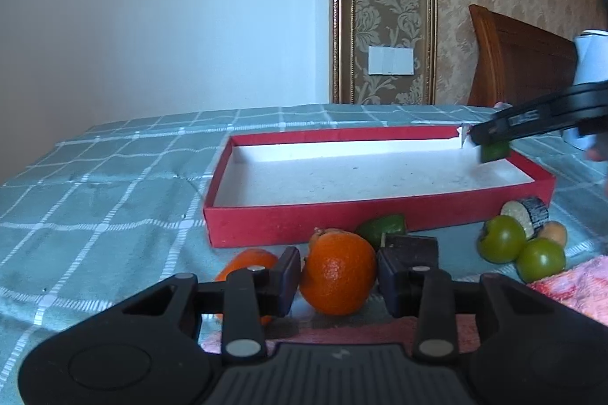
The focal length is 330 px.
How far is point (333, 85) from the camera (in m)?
0.929
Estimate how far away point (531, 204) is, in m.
0.229
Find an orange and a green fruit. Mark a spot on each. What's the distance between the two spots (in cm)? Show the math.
Orange: pixel (338, 279), depth ≈ 13.8 cm
Green fruit: pixel (502, 240), depth ≈ 20.3 cm
Gap across the image ≈ 11.2 cm
Depth gap = 20.3 − 13.8 = 6.5 cm
Distance = √(gap across the image² + depth gap²) = √(11.2² + 6.5²) = 12.9 cm
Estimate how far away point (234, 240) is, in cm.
22.5
